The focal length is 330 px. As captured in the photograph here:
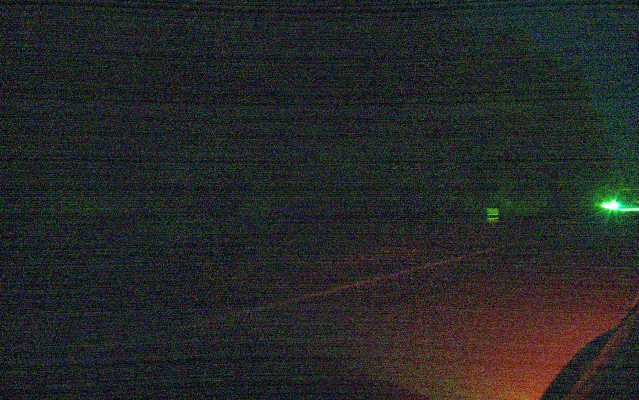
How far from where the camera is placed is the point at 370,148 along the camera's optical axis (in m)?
14.0

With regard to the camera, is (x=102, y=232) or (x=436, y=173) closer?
(x=102, y=232)

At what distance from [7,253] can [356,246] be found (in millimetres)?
6189

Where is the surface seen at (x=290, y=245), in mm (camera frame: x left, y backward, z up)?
(515, -6779, -966)

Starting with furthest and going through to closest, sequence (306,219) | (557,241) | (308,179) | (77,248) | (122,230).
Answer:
(557,241)
(306,219)
(308,179)
(122,230)
(77,248)

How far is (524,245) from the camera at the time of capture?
9936mm

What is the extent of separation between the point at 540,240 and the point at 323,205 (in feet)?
24.5

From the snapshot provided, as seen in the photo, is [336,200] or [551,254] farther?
[336,200]

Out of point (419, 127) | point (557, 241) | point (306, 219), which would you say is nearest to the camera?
point (306, 219)

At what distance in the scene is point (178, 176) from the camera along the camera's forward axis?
23.3ft

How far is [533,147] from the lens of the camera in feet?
77.3

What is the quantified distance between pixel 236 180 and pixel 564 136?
26.2m

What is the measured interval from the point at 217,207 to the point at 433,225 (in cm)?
728

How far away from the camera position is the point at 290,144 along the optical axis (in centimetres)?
1015

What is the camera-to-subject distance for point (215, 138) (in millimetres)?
7925

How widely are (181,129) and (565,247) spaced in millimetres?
11321

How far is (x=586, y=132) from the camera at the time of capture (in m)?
28.3

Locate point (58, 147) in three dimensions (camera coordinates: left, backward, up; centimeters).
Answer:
(453, -581, 82)

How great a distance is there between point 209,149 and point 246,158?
120 centimetres

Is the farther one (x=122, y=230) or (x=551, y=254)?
(x=551, y=254)

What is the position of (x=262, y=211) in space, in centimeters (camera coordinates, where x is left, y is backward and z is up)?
(124, -771, -34)

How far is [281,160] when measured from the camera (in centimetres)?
957

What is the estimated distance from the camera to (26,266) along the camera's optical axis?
15.1ft
